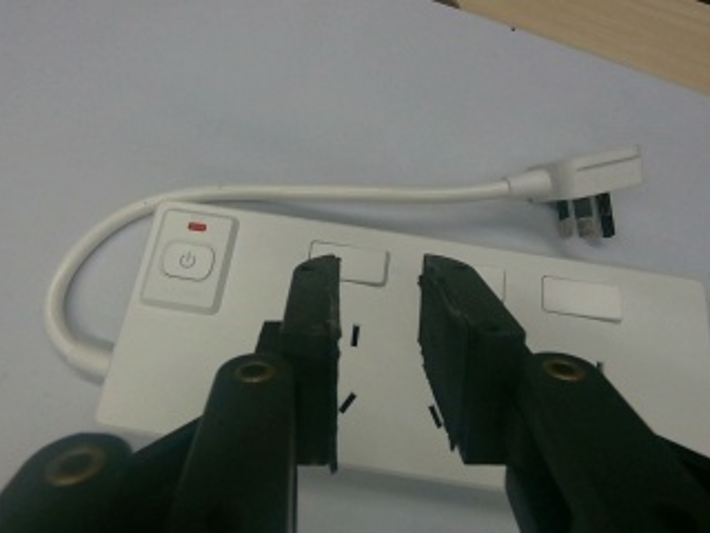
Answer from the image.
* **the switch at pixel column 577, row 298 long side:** 2.9 cm
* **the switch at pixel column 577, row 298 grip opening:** 1.4 cm
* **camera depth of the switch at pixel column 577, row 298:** 17.8 cm
